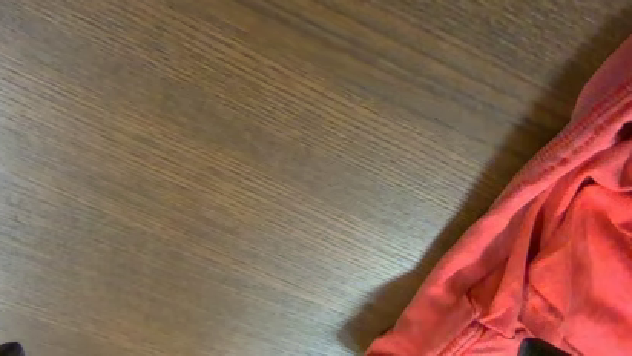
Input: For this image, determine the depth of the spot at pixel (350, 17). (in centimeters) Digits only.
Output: 18.5
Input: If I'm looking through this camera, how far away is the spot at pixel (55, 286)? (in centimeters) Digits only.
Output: 23.0
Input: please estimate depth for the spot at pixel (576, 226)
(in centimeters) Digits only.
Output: 21.0
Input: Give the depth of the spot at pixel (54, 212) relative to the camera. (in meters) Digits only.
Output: 0.213
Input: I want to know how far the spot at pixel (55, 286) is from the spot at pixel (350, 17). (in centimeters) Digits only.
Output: 18.3
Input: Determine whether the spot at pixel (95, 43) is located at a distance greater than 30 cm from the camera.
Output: No
